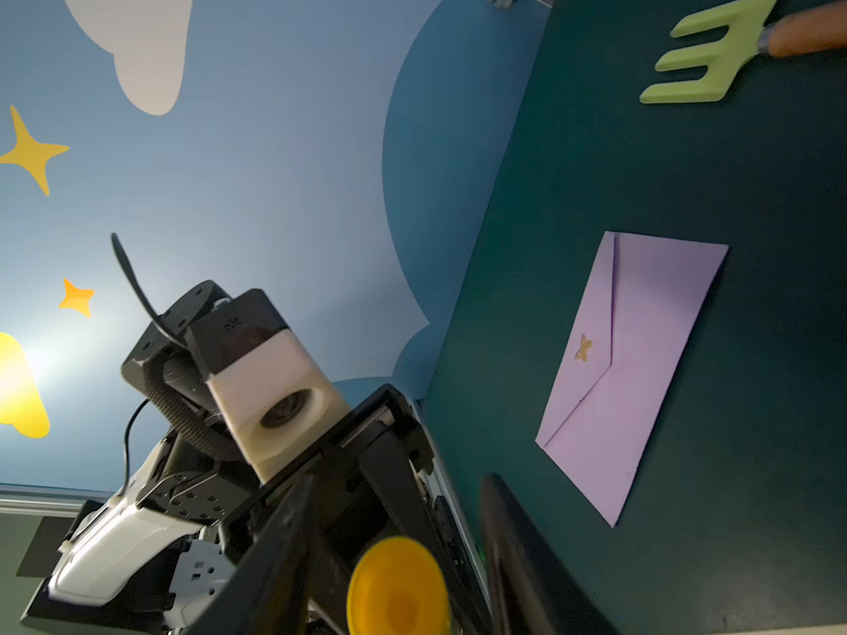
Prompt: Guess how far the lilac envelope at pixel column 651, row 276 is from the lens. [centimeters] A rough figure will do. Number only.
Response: 30

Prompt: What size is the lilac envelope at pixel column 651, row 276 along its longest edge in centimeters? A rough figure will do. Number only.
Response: 22

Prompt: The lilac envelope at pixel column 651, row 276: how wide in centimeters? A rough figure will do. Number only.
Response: 10

